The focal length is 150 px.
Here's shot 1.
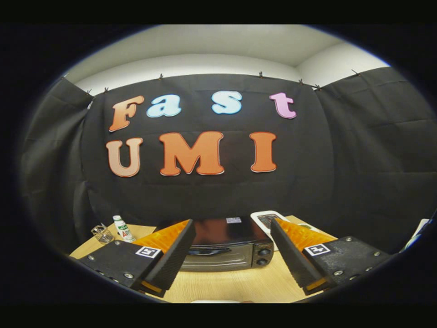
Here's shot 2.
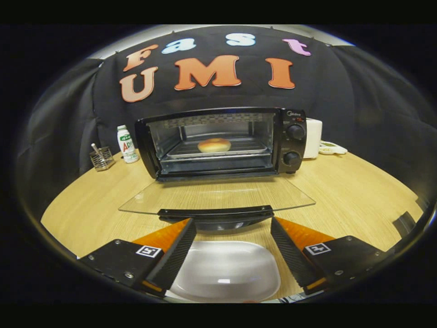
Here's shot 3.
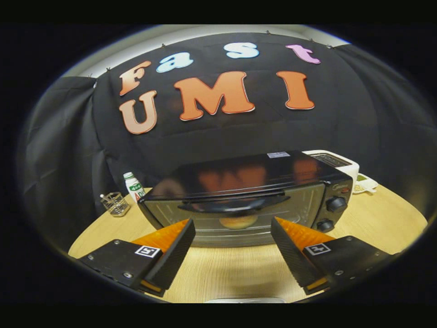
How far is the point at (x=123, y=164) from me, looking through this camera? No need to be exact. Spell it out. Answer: One thousand nine millimetres.
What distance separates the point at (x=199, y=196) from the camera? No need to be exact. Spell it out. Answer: One hundred ninety-nine millimetres.
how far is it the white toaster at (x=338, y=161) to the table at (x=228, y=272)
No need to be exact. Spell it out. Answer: Four hundred sixty-six millimetres.
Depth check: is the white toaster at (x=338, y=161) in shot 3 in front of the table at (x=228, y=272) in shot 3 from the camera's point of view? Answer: No.
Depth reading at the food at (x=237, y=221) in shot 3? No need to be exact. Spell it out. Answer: Two hundred twenty-four millimetres.
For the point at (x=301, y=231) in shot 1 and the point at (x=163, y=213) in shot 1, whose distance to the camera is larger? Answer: The point at (x=163, y=213) in shot 1.
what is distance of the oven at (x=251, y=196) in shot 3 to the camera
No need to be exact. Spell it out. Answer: One hundred eighty-two millimetres.
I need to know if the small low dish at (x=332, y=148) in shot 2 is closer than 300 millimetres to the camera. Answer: No.
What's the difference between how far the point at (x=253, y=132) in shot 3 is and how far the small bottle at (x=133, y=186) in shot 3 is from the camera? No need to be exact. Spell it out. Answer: Two hundred eighty-two millimetres.
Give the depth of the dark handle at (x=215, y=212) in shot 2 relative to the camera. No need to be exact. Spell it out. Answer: One hundred seventy-one millimetres.
